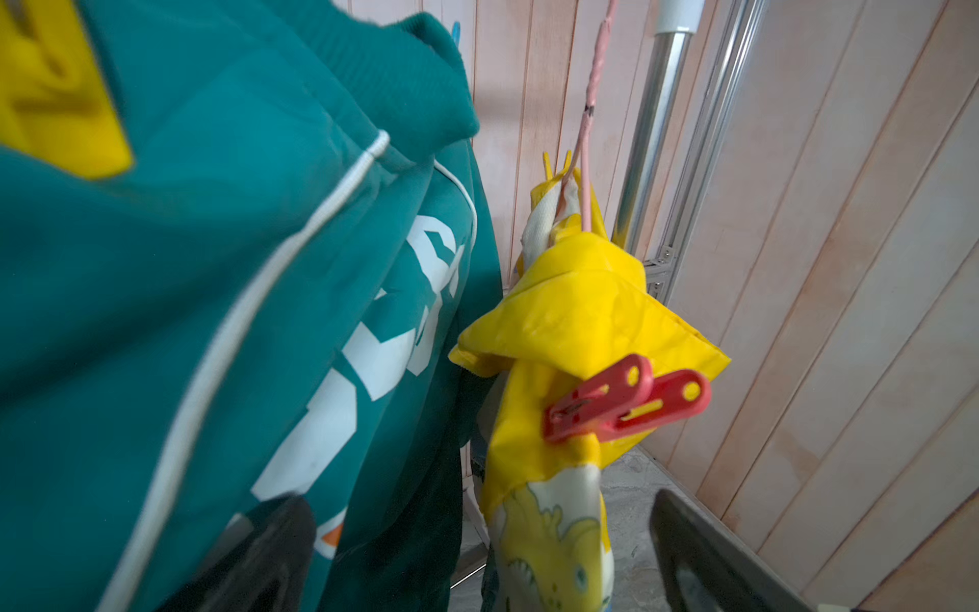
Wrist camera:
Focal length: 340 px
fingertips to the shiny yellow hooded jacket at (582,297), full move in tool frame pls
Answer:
Move 3.6 centimeters to the right, 3.8 centimeters up and 4.8 centimeters forward.
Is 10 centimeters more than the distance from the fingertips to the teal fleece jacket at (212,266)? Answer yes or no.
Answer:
yes
